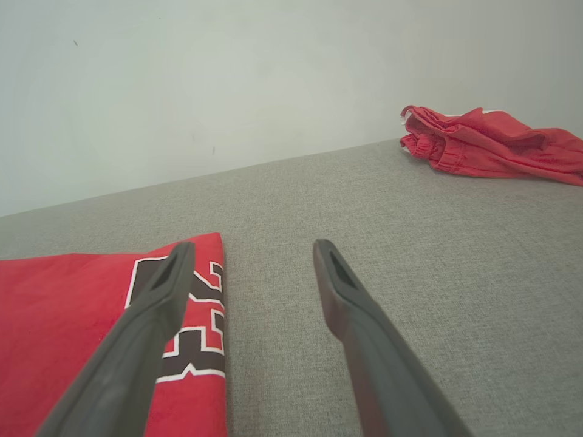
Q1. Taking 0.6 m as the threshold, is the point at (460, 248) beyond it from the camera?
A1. no

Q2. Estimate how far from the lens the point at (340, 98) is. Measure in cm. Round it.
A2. ~61 cm

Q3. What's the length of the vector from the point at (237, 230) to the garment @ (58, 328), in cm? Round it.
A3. ~17 cm

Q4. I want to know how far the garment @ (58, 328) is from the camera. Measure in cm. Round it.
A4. ~18 cm

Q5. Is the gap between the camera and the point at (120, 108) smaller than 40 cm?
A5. no

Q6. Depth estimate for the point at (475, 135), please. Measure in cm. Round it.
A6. ~31 cm

